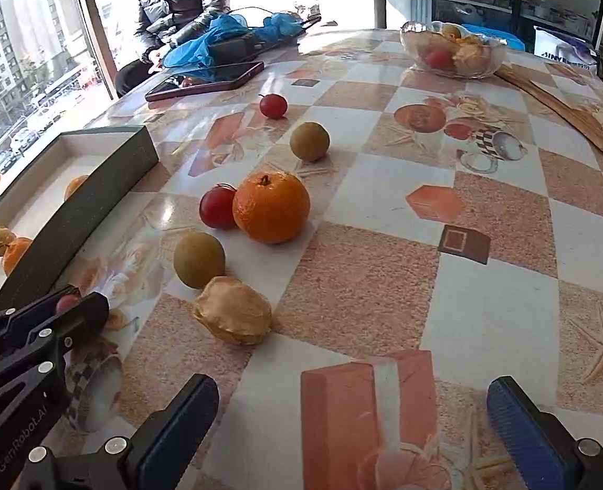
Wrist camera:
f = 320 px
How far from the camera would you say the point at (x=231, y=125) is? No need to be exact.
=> 10 in
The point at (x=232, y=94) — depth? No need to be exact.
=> 13 in
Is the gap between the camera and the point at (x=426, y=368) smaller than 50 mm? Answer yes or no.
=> no
